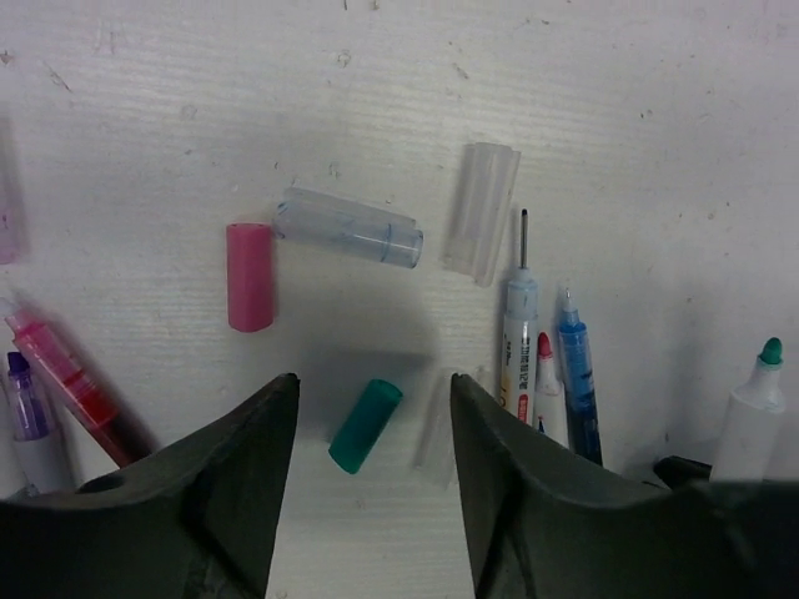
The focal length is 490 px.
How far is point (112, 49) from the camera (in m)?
0.124
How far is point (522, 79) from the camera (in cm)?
14.4
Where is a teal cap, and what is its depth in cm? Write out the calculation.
Position in the image: (356, 437)
Edges: (340, 464), (389, 383)
Apparent size = √((389 − 340)² + (464 − 383)²) = 95 px
Real size ≈ 3.1 cm
Distance from the camera = focal length × real size / apparent size = 490 × 3.1 / 95 = 16.0 cm
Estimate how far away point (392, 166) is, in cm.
14.4
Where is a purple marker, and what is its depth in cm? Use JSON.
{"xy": [38, 433], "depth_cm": 14.1}
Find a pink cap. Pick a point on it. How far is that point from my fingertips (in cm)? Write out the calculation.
Where the fingertips would meet: at (380, 383), depth ≈ 14.8 cm
Pink cap: at (251, 300), depth ≈ 14.1 cm
Forward = object depth − fingertip depth = 14.1 − 14.8 = -0.7 cm
Right of the fingertips ≈ -3.7 cm
Down from the fingertips ≈ -2.5 cm
Total distance = √(forward² + right² + down²) = √((-0.7)² + (-3.7)² + (-2.5)²) = 4.5 cm
